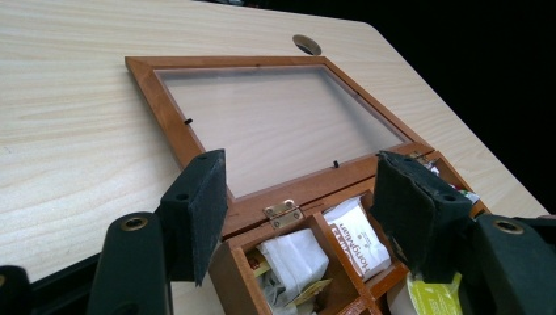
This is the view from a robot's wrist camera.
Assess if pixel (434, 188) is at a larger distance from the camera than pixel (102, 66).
no
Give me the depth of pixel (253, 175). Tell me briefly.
The camera is 0.251 meters from pixel (253, 175).
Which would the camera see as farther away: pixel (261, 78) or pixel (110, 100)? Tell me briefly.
Pixel (261, 78).
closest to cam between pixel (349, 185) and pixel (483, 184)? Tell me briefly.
pixel (349, 185)
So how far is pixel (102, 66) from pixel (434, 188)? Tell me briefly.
It comes to 0.280 meters.
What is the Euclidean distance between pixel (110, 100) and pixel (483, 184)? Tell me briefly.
Straight line: 0.478 meters.
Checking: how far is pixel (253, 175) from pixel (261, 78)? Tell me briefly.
Straight line: 0.140 meters.
